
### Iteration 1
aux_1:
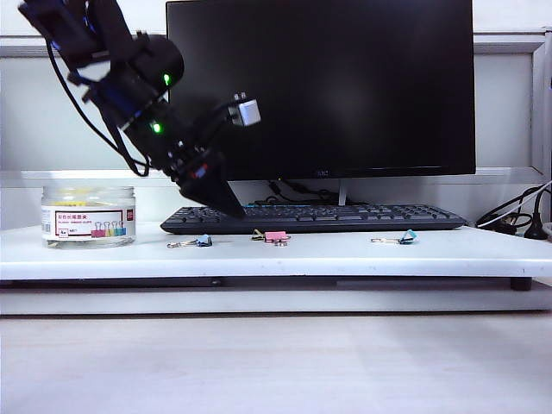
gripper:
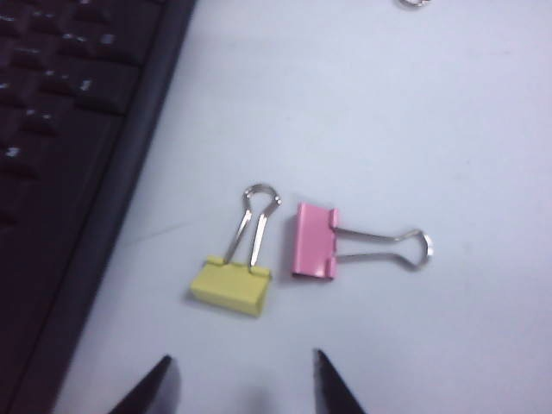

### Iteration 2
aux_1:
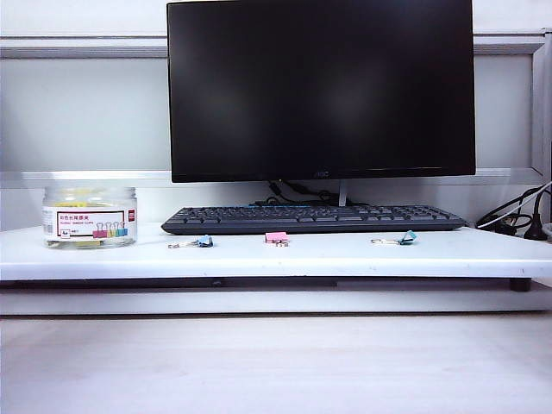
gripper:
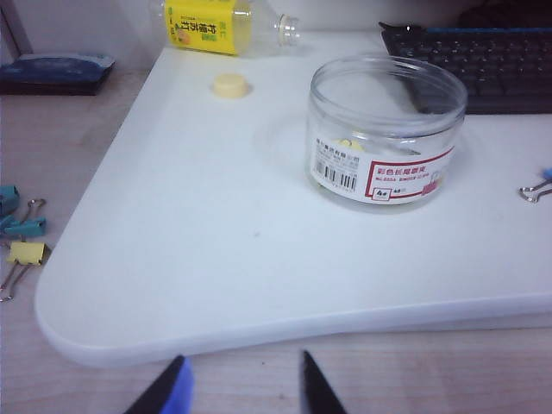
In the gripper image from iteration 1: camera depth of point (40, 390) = 0.13 m
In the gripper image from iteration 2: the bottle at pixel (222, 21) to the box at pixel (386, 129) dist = 0.29 m
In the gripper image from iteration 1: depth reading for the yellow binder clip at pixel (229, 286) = 0.14 m
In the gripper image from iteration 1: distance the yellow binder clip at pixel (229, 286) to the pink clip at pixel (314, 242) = 0.03 m
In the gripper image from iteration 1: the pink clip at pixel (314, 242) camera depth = 0.14 m
